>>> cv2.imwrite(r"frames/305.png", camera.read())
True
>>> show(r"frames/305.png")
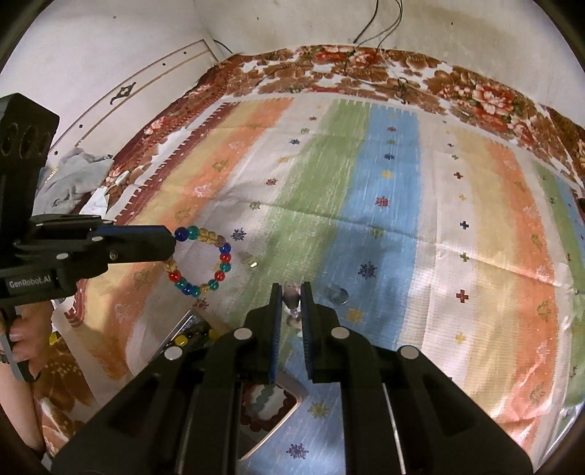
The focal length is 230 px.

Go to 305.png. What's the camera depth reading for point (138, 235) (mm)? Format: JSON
{"estimate_mm": 106}
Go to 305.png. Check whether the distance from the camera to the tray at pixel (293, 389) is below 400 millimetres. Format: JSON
{"estimate": true}
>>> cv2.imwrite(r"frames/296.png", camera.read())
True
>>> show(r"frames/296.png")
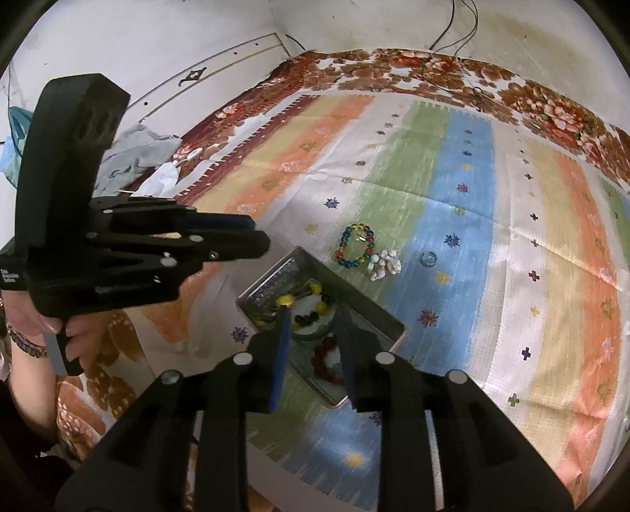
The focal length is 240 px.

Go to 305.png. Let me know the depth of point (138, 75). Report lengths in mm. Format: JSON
{"estimate_mm": 625}
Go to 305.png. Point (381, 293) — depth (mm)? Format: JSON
{"estimate_mm": 250}
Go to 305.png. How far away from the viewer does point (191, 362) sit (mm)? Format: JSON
{"estimate_mm": 67}
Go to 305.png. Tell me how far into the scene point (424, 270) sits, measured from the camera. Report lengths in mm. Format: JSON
{"estimate_mm": 252}
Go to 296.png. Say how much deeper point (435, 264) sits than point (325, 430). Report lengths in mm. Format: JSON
{"estimate_mm": 78}
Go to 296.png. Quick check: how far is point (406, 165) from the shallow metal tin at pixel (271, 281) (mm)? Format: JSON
{"estimate_mm": 316}
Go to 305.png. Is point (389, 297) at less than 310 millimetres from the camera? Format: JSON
{"estimate": true}
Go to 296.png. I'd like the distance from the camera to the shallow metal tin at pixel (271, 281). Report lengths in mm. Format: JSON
{"estimate_mm": 249}
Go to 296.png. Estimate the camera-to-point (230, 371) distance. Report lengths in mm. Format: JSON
{"estimate_mm": 70}
